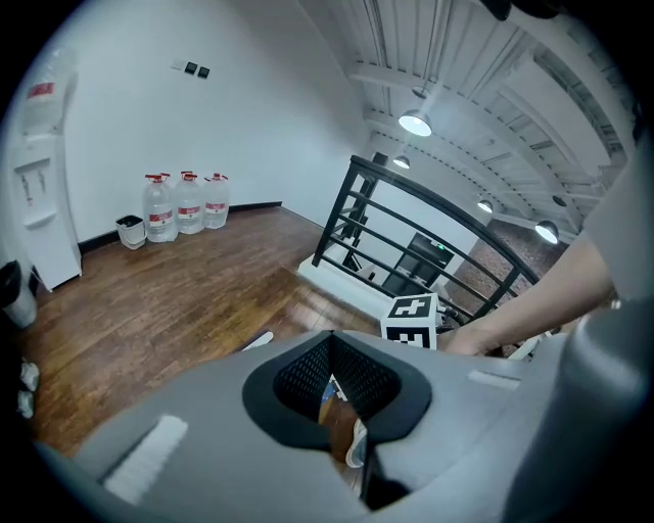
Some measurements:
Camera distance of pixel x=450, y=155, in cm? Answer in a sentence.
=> Seen from the camera, pixel x=450, y=155 lies at a depth of 305.2 centimetres.
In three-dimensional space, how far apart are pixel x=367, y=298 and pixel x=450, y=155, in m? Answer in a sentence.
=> From pixel x=367, y=298 to pixel x=450, y=155 it is 4.663 metres.
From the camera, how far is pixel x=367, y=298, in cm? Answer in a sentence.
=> Pixel x=367, y=298 sits 119.4 centimetres from the camera.
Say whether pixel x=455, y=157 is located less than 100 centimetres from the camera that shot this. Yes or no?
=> No.
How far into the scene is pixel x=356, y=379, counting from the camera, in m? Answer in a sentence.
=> The z-distance from the camera to pixel x=356, y=379 is 0.080 metres.
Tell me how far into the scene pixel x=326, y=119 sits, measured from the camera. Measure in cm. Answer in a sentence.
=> The estimated depth of pixel x=326, y=119 from the camera is 238.3 centimetres.
